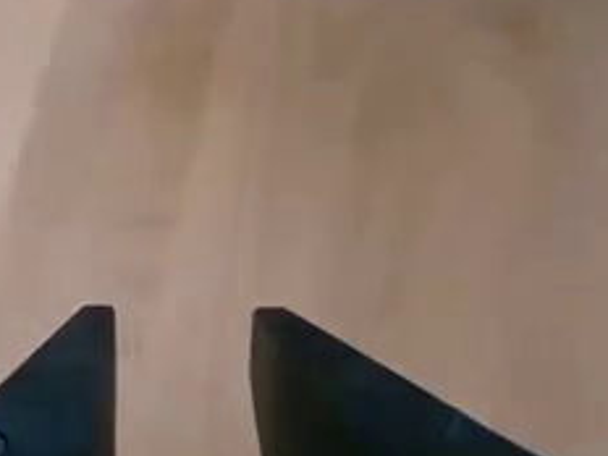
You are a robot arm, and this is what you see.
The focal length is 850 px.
Q: point (501, 58) further from lens than point (61, 279)
Options: Yes | No
A: Yes
Q: Find the depth of point (509, 423).
Options: 13.4 centimeters | 24.2 centimeters | 43.8 centimeters
A: 24.2 centimeters
Q: What's the z-distance of point (412, 32) from the camera?
Options: 27.3 centimeters | 90.7 centimeters | 49.7 centimeters | 14.9 centimeters
A: 27.3 centimeters
Q: If you measured straight from point (218, 271) to point (412, 32) with a ruler, what would you get?
Options: 5.1 centimeters | 9.7 centimeters
A: 9.7 centimeters
